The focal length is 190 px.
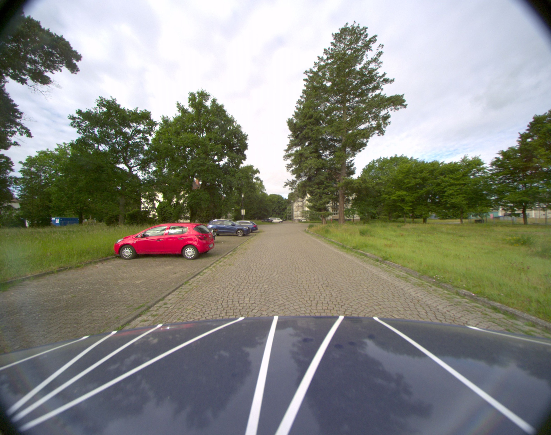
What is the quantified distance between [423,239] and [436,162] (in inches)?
1065

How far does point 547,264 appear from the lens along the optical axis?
6.38 metres

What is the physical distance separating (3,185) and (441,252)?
190ft

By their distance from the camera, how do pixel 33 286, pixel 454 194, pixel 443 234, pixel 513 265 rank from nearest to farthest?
pixel 33 286
pixel 513 265
pixel 443 234
pixel 454 194

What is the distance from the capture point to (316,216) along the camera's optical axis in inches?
2353

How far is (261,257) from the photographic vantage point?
8.29 metres

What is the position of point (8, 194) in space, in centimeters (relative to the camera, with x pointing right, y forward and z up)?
(-4581, 3302, 437)

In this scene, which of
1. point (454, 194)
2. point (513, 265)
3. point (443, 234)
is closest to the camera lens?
point (513, 265)

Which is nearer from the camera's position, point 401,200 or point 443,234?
point 443,234

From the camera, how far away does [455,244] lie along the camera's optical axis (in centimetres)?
1019

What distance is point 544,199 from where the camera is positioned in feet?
61.3

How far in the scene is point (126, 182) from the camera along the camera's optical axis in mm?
24568

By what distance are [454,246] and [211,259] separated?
12187mm

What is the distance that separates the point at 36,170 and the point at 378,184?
189 ft

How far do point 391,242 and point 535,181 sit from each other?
20.2 m

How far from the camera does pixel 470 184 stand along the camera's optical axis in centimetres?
2638

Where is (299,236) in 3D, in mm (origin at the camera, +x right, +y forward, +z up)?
(2109, 17854, -1554)

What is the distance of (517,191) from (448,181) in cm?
790

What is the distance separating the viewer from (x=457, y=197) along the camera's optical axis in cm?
2648

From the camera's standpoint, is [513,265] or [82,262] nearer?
[513,265]

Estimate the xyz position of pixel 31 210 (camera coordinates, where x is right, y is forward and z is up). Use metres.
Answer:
(-42.95, 33.90, 1.63)

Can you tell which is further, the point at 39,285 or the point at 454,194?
the point at 454,194

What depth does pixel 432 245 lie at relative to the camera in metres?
10.0
